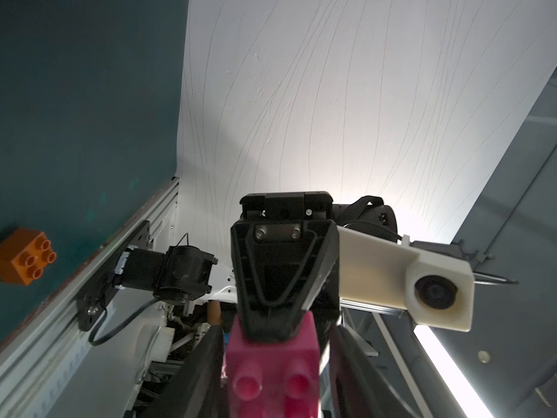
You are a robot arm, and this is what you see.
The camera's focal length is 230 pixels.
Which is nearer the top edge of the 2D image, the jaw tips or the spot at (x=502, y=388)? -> The jaw tips are nearer the top of the 2D image than the spot at (x=502, y=388).
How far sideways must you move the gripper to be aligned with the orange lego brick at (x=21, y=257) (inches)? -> Best guess: 8.3 in to the left.
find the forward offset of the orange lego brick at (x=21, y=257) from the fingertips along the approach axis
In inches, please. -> About 3.5 in, forward only.
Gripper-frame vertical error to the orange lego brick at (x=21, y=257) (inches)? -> You'd move 1.4 in down.
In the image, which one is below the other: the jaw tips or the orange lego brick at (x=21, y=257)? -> The jaw tips appear below the orange lego brick at (x=21, y=257) in the image.
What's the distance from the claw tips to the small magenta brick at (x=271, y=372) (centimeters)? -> My estimate: 1.5 cm.
